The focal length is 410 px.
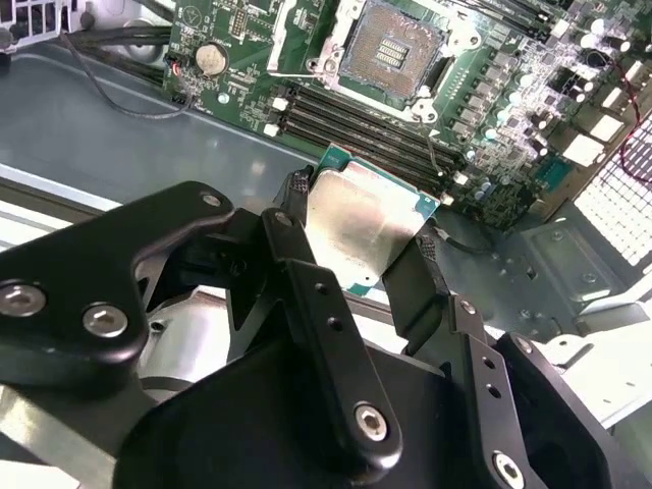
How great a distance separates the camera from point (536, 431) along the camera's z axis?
0.318ft

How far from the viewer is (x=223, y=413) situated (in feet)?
0.200

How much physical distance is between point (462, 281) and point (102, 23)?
31.0 cm

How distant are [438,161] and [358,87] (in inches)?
3.34

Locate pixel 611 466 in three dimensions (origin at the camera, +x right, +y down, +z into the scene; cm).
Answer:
(5.8, 4.5, 8.1)

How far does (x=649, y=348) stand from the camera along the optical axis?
9.19 inches

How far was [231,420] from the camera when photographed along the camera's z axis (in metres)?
0.061

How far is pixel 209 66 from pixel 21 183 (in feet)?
0.498

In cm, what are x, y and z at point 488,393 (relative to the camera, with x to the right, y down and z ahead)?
(3.4, 3.2, 8.4)

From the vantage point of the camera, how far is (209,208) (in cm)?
10.2

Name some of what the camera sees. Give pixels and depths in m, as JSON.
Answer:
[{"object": "cpu", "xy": [357, 239], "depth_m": 0.151}]

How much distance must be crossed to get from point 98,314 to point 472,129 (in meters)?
0.297

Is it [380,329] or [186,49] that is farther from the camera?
[186,49]

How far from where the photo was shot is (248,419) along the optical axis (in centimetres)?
6.2

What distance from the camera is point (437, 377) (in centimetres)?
9.1

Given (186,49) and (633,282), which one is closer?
(633,282)

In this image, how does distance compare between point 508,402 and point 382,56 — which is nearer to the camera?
point 508,402

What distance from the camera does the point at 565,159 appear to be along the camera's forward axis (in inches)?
12.08
